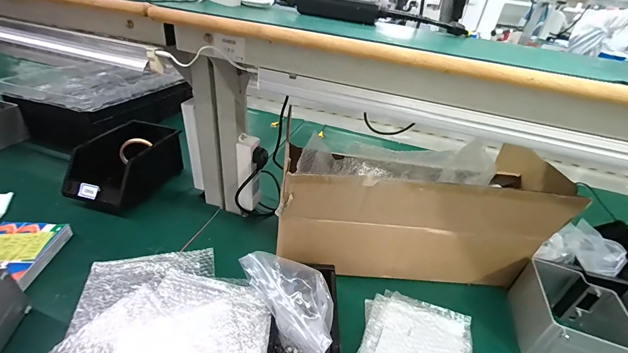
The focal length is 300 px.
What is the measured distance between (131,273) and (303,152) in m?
0.39

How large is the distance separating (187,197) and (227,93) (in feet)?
1.05

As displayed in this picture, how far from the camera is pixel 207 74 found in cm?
56.4

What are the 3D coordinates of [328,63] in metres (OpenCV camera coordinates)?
(0.021, -0.163, 0.437)

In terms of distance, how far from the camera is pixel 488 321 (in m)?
0.57

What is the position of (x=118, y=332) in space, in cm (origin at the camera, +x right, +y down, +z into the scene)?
(-29.0, 23.2, 44.9)

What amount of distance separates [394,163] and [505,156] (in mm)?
272

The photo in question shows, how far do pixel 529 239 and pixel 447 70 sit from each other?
40.7 centimetres

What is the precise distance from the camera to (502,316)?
585 mm

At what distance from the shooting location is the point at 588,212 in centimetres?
102.9

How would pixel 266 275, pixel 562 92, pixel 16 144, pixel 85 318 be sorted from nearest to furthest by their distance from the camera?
pixel 562 92
pixel 266 275
pixel 85 318
pixel 16 144

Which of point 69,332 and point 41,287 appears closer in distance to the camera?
point 69,332

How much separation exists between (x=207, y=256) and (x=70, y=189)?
37.0cm

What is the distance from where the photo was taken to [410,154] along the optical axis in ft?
1.92

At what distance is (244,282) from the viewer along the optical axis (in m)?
0.57

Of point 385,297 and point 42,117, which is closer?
point 385,297

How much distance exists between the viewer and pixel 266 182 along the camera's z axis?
2.430 feet

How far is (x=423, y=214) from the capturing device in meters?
0.52

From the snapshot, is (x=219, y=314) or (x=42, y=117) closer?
(x=219, y=314)

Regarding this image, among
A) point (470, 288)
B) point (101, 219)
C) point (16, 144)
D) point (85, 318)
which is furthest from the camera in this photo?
point (16, 144)

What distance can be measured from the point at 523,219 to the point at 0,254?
910 mm

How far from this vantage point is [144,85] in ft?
3.22

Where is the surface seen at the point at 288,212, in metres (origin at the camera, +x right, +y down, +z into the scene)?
(-0.042, 0.059, 0.498)
